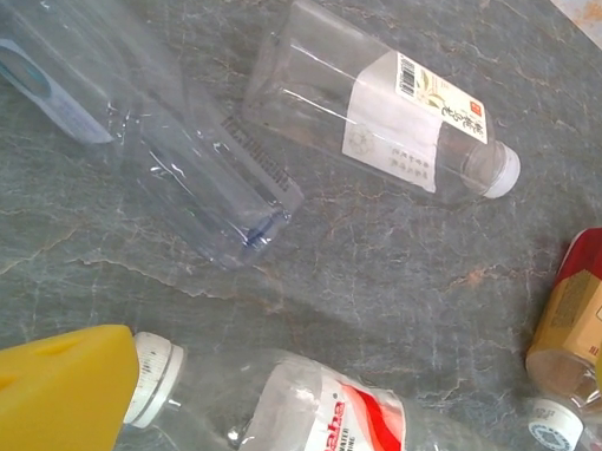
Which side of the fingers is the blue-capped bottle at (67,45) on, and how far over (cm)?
Approximately 11.6cm to the left.

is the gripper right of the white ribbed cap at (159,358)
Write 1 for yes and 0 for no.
1

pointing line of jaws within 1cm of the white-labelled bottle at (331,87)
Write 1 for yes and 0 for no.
0

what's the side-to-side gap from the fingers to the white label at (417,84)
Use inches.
For the white label at (417,84): 1.2in to the right.

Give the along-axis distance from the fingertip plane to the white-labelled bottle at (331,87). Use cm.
Looks like 17.3cm.

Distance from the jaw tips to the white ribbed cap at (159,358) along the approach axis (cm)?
5.6cm forward.

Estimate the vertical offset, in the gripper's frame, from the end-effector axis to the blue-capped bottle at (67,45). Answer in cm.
The up/down move of the end effector in its own frame that lines it up with the blue-capped bottle at (67,45) is 4.0cm up.

